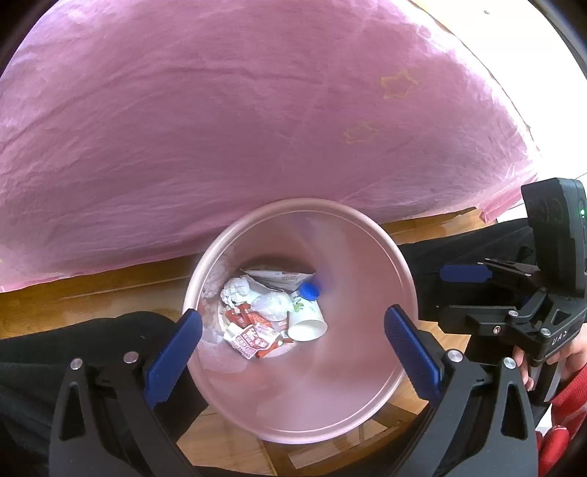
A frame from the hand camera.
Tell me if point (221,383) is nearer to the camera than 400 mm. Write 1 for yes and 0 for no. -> 1
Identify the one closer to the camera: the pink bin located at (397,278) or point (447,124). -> point (447,124)
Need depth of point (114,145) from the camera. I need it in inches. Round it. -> 3 in
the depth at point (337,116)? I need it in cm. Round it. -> 10 cm
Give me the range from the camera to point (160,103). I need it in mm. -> 62 mm
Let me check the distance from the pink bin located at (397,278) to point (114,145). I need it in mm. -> 291 mm
